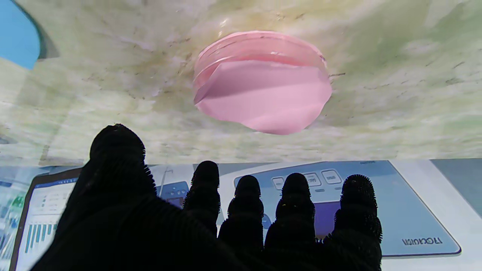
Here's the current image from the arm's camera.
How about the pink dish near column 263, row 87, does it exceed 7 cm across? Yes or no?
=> Yes.
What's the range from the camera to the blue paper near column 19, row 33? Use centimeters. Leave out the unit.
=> 10.9
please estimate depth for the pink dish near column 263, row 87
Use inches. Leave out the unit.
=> 4.8
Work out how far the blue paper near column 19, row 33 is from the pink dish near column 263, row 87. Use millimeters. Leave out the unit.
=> 138
